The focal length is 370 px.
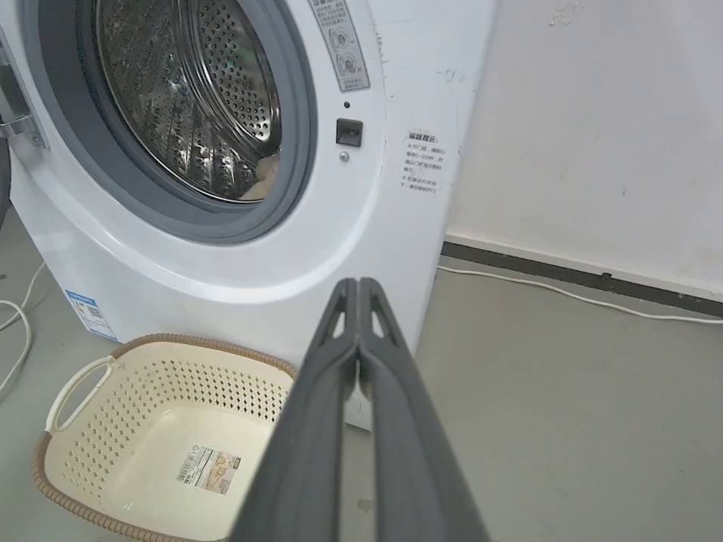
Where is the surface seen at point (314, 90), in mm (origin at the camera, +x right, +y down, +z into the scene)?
(-40, -153, 308)

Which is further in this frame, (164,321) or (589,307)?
(589,307)

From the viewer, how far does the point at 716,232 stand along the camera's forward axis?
0.748 metres

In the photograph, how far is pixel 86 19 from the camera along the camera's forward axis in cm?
39.4

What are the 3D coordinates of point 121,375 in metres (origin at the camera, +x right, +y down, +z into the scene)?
(-0.350, 0.152, 0.520)

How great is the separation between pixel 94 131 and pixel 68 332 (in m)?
0.481

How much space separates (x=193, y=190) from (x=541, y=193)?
694 millimetres

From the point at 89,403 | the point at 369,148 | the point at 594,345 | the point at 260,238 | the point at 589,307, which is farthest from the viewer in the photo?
the point at 589,307

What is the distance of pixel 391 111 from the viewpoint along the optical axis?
0.905ft

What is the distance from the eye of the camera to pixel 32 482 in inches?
20.01

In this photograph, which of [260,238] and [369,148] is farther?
[260,238]

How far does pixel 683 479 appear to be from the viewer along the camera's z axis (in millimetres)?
575

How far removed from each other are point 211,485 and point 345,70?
1.844 feet

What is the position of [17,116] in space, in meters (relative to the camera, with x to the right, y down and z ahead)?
(-0.414, -0.186, 0.411)

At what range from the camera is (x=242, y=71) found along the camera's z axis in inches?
26.72

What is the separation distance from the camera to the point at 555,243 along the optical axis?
86.5 centimetres

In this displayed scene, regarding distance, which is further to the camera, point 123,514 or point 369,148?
point 123,514

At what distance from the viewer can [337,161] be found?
0.335 meters

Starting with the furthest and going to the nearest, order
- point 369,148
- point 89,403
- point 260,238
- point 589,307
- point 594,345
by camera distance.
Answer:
point 589,307 → point 594,345 → point 89,403 → point 260,238 → point 369,148

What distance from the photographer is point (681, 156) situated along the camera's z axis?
2.256 feet

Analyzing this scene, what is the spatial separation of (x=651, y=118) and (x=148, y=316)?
937 mm

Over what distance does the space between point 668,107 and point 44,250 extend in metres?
1.082

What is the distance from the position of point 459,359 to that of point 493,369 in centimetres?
6.6
